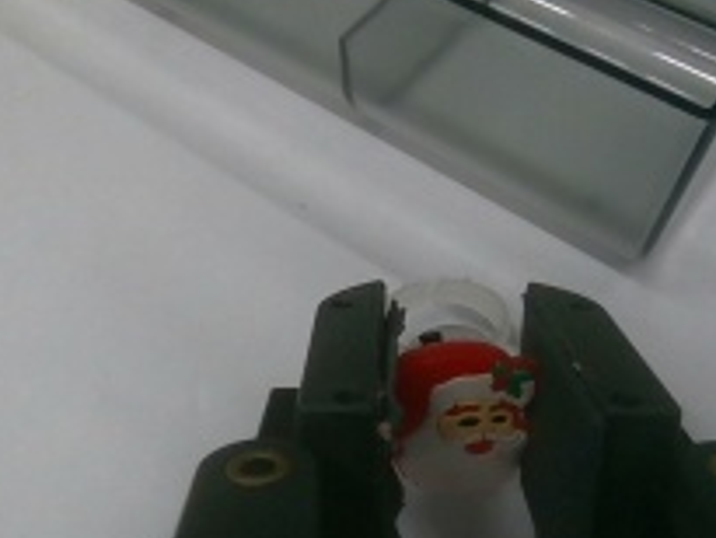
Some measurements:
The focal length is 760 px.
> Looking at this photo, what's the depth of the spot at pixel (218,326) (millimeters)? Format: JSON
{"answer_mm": 135}
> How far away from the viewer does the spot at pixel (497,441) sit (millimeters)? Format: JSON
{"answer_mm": 90}
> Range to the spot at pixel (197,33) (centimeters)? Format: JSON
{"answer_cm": 17.1}
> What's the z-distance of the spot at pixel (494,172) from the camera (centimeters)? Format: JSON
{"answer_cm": 13.8}
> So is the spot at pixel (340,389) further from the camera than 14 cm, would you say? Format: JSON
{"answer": false}
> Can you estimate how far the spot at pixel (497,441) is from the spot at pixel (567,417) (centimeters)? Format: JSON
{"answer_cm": 1.5}
